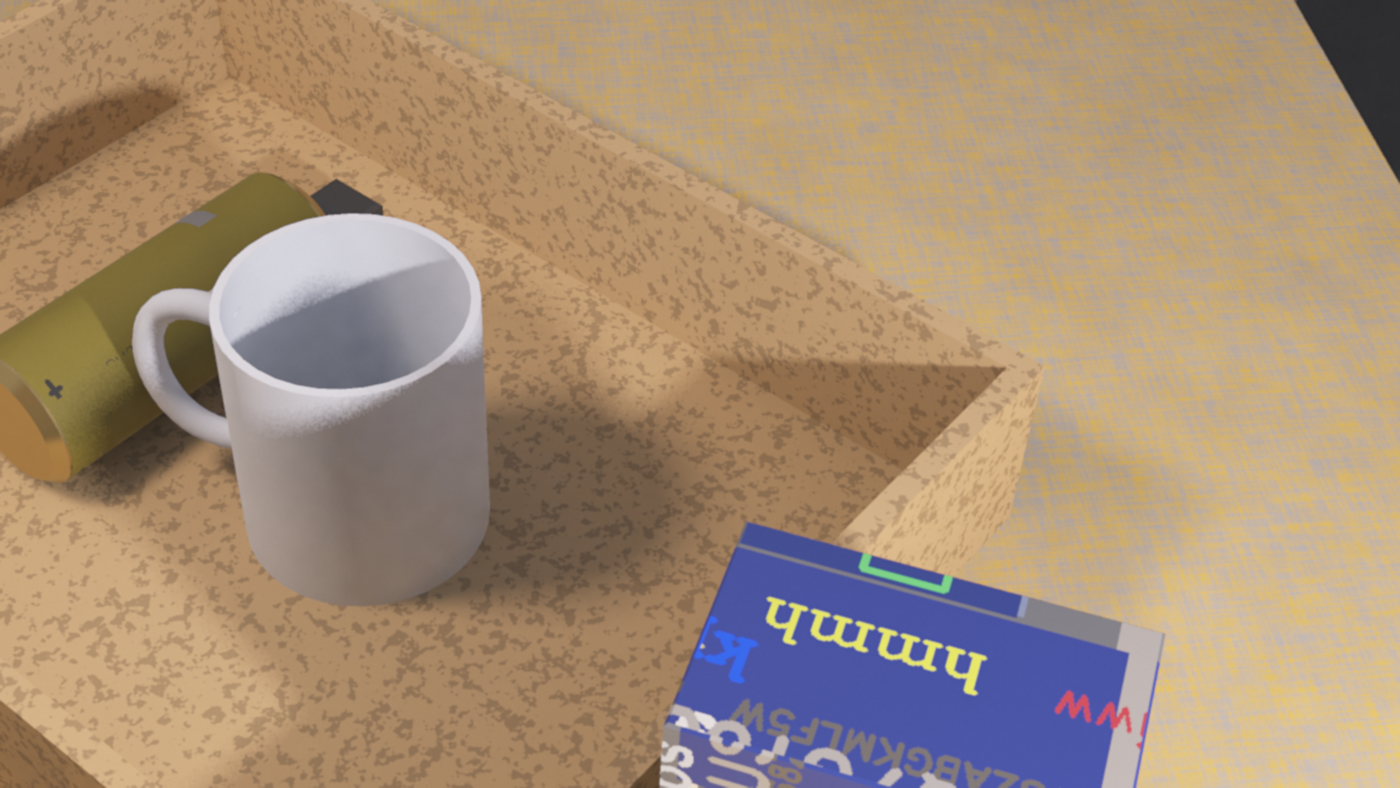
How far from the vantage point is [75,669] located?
641mm

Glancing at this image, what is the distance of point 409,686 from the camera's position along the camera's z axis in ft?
2.11

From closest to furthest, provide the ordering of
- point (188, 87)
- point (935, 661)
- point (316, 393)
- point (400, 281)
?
1. point (935, 661)
2. point (316, 393)
3. point (400, 281)
4. point (188, 87)

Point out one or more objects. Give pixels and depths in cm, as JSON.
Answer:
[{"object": "mug", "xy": [345, 456], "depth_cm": 61.3}]

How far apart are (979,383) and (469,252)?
226 mm

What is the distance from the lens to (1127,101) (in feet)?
2.90

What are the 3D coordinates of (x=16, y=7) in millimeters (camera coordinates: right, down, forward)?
(-304, -172, 895)

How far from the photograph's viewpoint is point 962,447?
2.061ft

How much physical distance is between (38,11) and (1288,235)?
0.50 metres

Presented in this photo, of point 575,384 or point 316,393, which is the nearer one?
point 316,393

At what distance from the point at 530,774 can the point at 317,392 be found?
0.14 m

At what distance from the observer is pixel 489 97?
0.75 m

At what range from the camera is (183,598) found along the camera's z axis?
0.66 m

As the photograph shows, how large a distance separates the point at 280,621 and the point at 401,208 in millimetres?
210

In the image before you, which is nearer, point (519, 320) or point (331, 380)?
point (331, 380)

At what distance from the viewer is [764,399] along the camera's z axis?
2.429 ft

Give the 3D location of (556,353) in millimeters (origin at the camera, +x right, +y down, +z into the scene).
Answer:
(-54, -15, 752)

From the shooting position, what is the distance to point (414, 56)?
2.521ft
